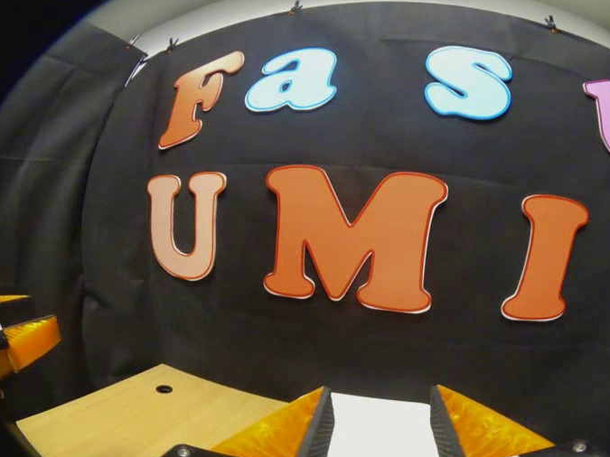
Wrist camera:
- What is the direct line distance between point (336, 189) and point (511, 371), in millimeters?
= 592
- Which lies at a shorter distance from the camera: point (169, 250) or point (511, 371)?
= point (511, 371)
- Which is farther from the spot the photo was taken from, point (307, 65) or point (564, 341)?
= point (307, 65)
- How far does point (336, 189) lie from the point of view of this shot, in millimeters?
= 574
